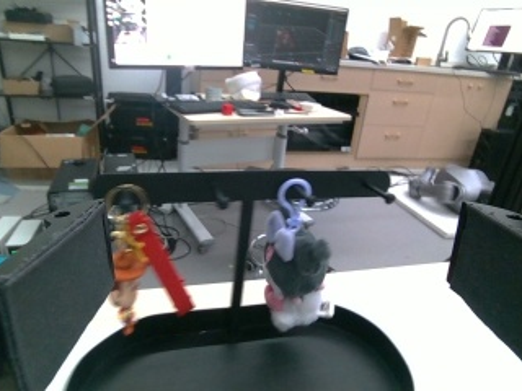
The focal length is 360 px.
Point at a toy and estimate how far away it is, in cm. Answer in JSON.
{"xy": [296, 253], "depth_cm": 29.8}
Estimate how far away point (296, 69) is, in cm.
183.4
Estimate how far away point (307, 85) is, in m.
2.583
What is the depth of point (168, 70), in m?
1.665
